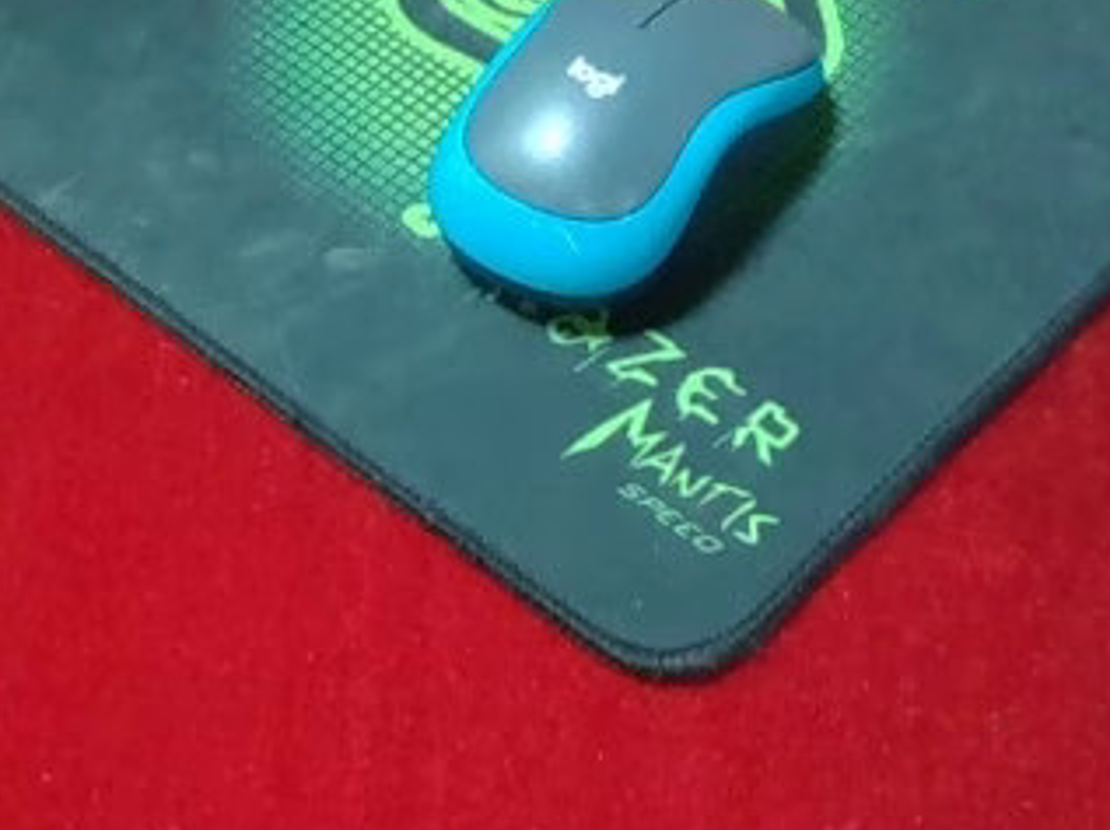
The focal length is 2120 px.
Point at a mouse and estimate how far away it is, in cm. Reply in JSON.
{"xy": [576, 162], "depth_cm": 42.0}
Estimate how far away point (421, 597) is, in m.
0.411
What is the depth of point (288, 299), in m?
0.447
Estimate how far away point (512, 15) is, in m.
0.485
